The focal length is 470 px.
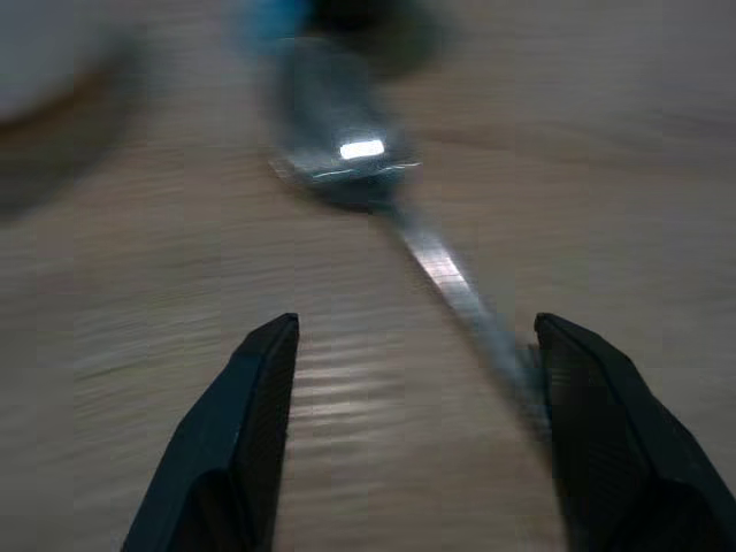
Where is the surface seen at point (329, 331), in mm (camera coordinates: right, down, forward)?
(-9, 15, 109)

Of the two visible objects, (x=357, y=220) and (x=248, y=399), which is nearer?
(x=248, y=399)

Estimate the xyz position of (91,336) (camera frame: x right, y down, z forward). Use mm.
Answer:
(-63, 16, 105)

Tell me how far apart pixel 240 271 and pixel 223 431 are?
0.054 metres

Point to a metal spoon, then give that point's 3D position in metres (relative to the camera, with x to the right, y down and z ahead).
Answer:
[380, 196], at (0.003, -0.020, 0.127)

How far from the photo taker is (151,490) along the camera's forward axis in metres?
0.063

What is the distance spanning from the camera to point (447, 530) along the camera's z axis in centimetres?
8.6

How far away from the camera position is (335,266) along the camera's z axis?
0.118 meters

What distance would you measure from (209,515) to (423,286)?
0.068m

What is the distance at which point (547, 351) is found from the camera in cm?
9.1

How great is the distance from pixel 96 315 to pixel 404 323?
0.237 feet

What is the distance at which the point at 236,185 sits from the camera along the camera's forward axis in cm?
13.1

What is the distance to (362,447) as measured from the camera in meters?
0.095

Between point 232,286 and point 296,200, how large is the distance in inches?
1.19

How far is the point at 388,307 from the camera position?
112 mm

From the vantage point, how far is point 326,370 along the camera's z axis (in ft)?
0.341

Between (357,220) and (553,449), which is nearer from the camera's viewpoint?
(553,449)
